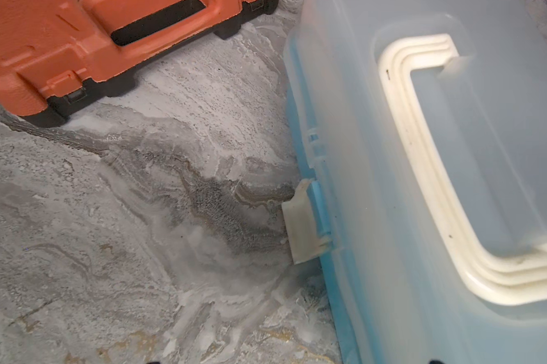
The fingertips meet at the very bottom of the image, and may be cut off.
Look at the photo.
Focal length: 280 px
how far till the fingertips are even with the orange case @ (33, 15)
A: 92 millimeters B: 172 millimeters
Answer:
B
How far is the orange case laterally from where the fingertips are?
A: 193 millimeters to the right B: 193 millimeters to the left
Answer:
B
on the wrist cam picture how far up or down is the orange case from where the fingers aim
A: 105 millimeters up B: 105 millimeters down
Answer:
A
